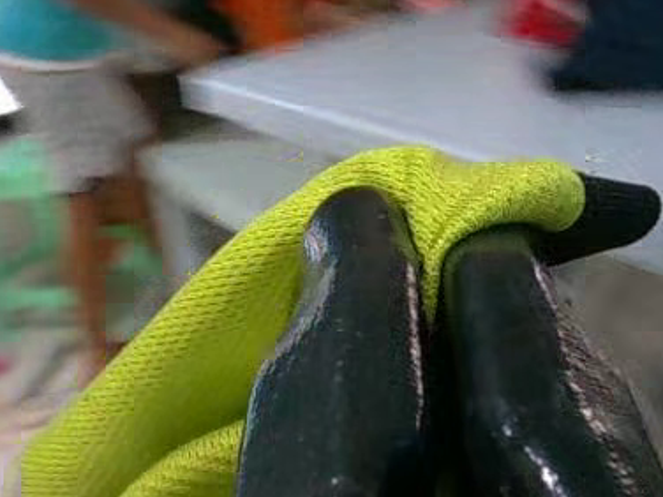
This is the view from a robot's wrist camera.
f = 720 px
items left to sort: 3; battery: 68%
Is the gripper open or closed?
The gripper is closed, with its fingers pinching the fabric.
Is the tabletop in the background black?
No, the tabletop is a pale whitish colour.
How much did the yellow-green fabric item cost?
Can't tell from the photo.
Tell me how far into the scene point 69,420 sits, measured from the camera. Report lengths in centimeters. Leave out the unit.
11.4
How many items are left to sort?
There are 3 items left to sort.
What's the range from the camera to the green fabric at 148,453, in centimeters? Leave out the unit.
10.6
